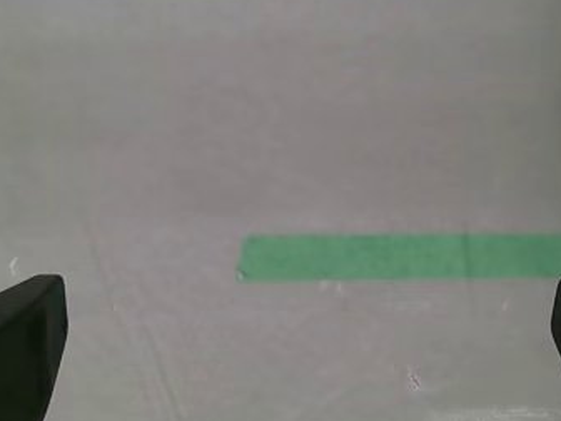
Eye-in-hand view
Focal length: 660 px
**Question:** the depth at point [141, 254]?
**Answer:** approximately 0.26 m

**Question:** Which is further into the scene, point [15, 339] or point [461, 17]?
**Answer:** point [461, 17]

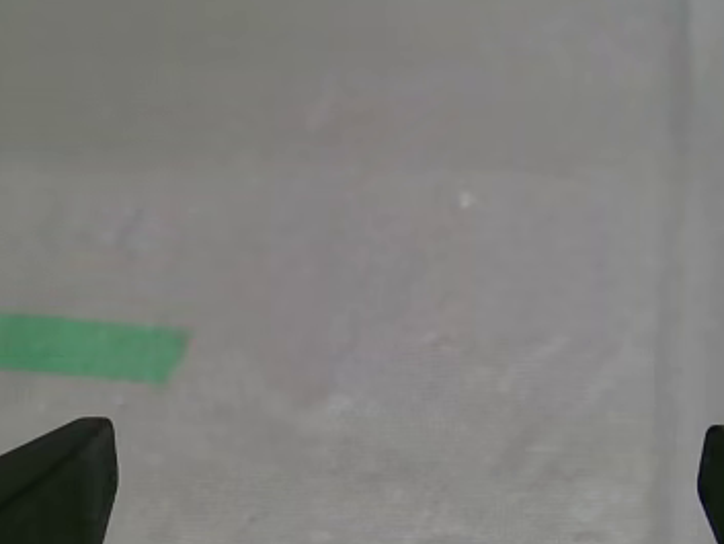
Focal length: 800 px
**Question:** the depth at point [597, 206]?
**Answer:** approximately 0.28 m

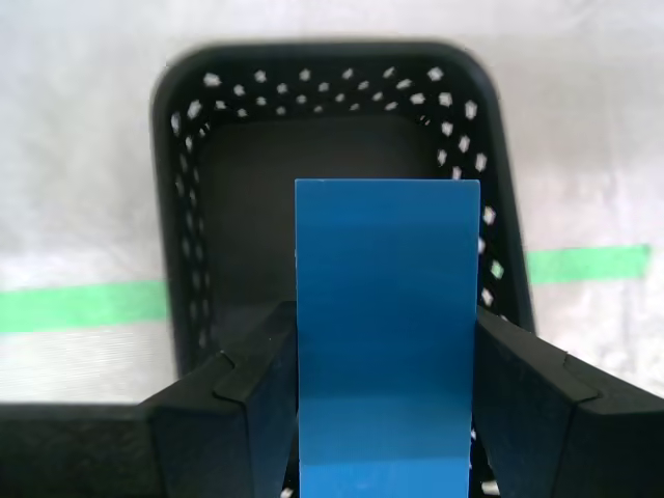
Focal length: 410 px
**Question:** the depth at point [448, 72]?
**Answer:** approximately 0.18 m

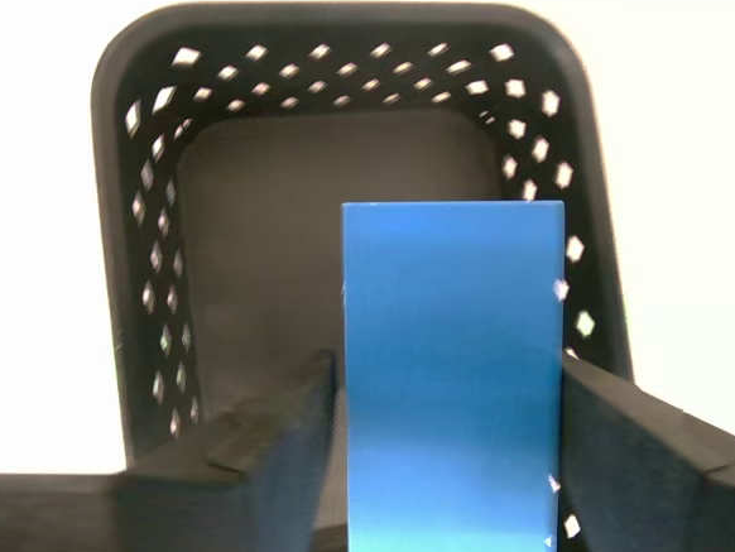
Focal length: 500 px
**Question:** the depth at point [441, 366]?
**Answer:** approximately 0.09 m

